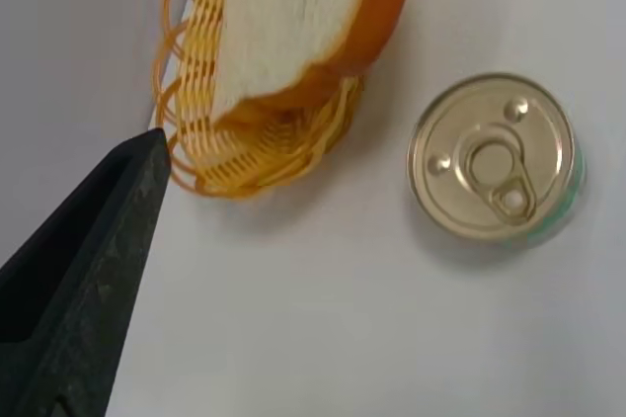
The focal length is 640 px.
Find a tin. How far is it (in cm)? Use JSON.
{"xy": [496, 165], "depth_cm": 24.5}
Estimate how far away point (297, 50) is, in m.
0.25
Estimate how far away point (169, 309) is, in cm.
36.9
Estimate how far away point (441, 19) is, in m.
0.31
